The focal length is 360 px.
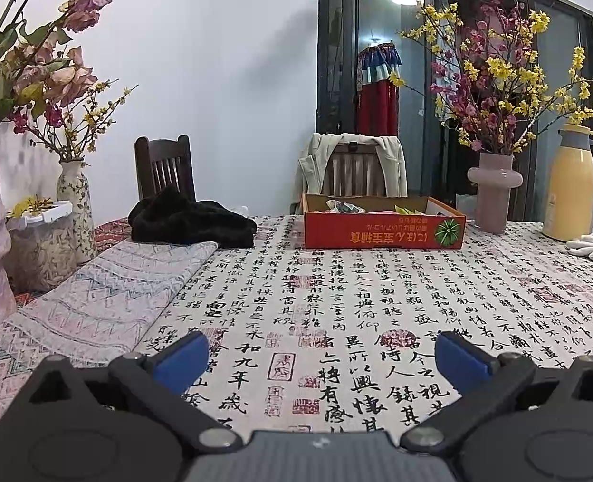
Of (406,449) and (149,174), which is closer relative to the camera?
(406,449)

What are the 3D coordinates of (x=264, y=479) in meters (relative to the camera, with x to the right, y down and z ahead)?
(-0.006, 0.039, 0.049)

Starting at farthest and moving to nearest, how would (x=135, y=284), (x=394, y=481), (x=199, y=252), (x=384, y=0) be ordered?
(x=384, y=0)
(x=199, y=252)
(x=135, y=284)
(x=394, y=481)

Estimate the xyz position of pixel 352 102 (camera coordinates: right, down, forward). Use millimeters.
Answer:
(283, -723, 1746)

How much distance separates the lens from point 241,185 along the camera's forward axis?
2143 millimetres

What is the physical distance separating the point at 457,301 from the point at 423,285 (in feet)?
0.213

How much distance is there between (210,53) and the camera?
1.685 metres

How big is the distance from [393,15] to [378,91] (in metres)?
0.907

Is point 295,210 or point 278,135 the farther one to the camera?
point 278,135

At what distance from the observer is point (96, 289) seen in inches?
17.47

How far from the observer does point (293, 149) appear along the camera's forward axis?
212.5cm

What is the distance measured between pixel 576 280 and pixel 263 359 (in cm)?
54.7

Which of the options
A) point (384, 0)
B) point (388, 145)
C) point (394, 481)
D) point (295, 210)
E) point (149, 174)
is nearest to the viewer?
point (394, 481)

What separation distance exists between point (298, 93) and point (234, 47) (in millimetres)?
497

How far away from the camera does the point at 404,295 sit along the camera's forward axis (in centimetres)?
46.4

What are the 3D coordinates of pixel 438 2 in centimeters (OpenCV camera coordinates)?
(98.5, -172.9, 198.3)

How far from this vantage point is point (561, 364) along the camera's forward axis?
27.8 centimetres

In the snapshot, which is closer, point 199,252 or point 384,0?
point 199,252

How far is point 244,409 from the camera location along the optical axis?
25.9cm

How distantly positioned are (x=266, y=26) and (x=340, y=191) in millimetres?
1190

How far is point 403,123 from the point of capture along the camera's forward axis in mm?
2280

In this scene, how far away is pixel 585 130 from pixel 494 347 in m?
0.712

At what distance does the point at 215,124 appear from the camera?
1876mm
